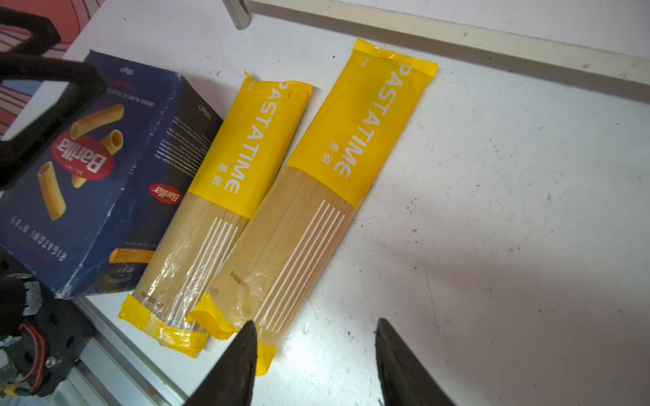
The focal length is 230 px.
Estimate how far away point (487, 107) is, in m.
0.222
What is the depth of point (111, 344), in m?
0.235
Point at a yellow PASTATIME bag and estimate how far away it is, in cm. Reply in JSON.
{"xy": [260, 288], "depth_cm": 18.2}
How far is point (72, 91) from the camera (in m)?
0.138
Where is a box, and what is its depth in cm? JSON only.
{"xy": [89, 207], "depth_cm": 19.5}
